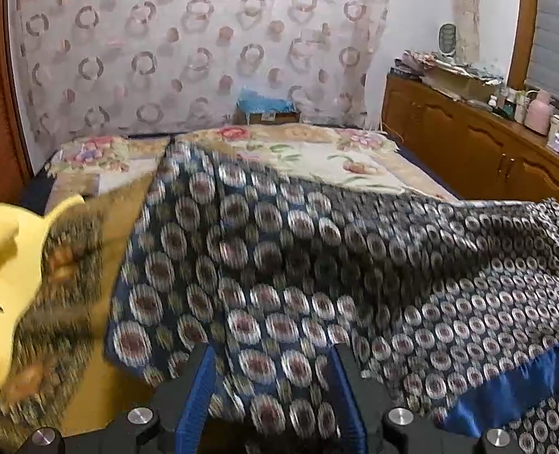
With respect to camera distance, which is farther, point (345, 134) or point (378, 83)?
point (378, 83)

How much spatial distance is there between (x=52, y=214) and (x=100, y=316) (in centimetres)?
44.2

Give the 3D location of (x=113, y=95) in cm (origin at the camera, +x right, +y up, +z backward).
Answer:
(-92.8, 78.5, -165.8)

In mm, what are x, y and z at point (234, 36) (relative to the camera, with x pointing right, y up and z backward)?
(-244, 1112, -1713)

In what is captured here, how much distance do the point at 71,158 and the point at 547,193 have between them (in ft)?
6.256

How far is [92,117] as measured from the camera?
1.672 meters

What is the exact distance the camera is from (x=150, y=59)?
1.625m

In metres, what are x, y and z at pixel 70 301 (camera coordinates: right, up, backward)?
(-0.129, -0.042, -0.174)

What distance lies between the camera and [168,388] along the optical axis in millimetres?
82

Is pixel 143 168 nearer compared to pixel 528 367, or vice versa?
pixel 528 367

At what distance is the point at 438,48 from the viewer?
205.3 cm

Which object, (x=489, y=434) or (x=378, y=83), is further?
(x=378, y=83)

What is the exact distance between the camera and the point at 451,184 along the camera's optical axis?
1739 mm

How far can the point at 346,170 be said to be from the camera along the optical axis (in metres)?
1.141

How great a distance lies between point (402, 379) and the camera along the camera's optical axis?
0.185 m

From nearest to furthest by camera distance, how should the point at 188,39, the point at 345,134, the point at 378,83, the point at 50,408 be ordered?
the point at 50,408 < the point at 345,134 < the point at 188,39 < the point at 378,83

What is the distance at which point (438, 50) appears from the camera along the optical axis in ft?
6.761

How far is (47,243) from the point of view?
21.2 cm

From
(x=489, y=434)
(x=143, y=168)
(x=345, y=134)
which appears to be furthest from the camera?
(x=345, y=134)

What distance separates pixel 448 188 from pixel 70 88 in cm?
196.7

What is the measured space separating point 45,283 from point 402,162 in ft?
4.347

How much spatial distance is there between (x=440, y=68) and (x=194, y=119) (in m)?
1.471
